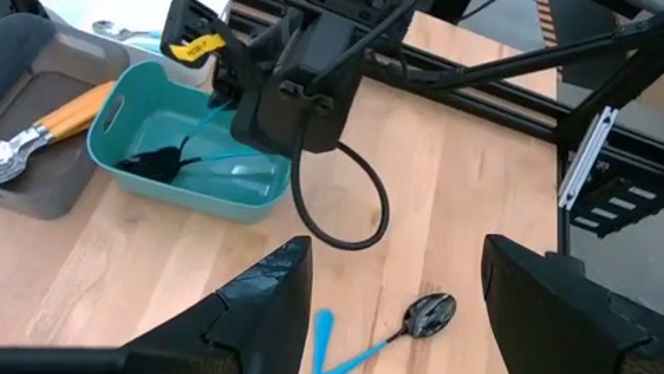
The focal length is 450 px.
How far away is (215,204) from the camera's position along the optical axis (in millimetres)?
465

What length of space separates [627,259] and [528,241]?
1340 mm

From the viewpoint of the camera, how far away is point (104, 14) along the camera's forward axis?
23.62 inches

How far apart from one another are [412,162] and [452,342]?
0.239 metres

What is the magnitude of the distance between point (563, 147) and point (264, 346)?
72.1cm

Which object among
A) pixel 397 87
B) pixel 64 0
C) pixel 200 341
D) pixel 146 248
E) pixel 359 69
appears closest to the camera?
pixel 200 341

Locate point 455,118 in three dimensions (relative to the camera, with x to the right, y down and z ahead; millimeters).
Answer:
(187, -104, 670)

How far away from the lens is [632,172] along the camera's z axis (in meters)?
0.692

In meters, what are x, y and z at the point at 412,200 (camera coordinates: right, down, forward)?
(0.106, 0.017, 0.588)

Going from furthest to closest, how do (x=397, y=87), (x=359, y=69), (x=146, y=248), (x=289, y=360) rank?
(x=397, y=87), (x=146, y=248), (x=359, y=69), (x=289, y=360)

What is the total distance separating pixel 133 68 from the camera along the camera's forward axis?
19.43 inches

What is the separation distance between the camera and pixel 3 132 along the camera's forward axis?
1.682 ft

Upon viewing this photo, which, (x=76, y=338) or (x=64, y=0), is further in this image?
(x=64, y=0)

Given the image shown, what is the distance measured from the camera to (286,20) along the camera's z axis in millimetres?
346

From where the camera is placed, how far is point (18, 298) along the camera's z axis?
1.462 feet

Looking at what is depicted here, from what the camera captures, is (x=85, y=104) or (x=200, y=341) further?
(x=85, y=104)

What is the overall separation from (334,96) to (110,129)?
31.4 cm

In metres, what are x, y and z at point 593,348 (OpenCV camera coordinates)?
(0.037, 0.023, 0.062)

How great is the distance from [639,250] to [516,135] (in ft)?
4.465

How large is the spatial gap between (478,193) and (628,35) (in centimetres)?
26.7

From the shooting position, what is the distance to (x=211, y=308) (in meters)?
0.069

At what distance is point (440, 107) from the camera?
672mm

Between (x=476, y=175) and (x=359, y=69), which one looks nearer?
(x=359, y=69)
